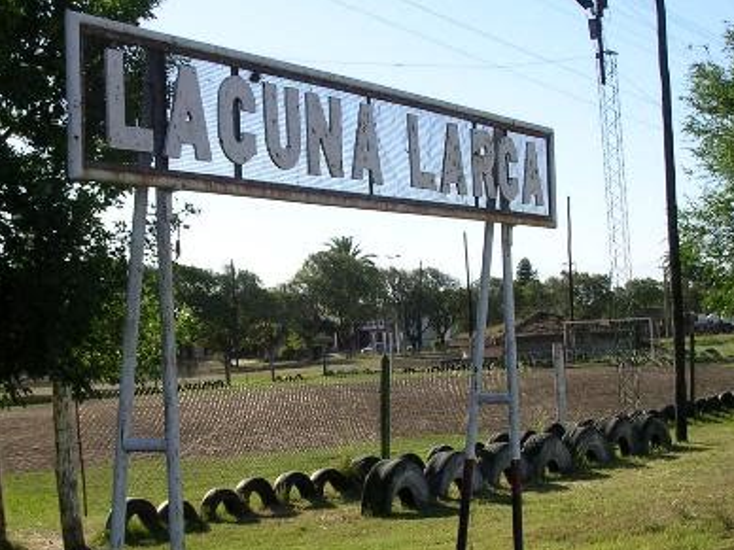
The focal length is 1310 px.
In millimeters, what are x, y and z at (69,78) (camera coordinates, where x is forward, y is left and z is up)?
(6458, 1475, 974)

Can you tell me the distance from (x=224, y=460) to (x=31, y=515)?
22.7ft

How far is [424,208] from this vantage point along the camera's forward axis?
9405 mm

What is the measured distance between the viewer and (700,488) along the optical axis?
1537 centimetres

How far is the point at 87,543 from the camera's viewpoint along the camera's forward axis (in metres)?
14.6

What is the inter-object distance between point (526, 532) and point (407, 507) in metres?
3.52

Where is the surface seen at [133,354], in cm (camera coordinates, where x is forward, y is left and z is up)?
(679, 122, -41)

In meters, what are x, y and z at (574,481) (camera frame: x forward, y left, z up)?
(18.19, -2.84, -2.84)

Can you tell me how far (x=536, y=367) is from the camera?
6194cm

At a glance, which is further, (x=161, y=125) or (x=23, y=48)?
(x=23, y=48)

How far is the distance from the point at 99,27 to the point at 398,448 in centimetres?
1839

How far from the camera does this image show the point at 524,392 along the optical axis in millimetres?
42109

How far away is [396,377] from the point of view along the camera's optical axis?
177 feet

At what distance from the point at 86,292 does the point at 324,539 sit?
4.37 metres

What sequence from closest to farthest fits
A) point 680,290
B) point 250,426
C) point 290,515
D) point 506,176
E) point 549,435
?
point 506,176
point 290,515
point 549,435
point 680,290
point 250,426

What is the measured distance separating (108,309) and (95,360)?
98cm

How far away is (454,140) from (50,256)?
11.1 feet

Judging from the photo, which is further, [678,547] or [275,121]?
[678,547]

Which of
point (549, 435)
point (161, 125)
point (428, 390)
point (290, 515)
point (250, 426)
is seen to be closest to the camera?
point (161, 125)

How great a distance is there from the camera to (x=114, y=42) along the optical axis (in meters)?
6.83

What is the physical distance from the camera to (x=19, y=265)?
412 inches

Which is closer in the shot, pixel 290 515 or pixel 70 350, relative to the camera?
pixel 70 350

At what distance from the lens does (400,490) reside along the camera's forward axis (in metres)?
15.7
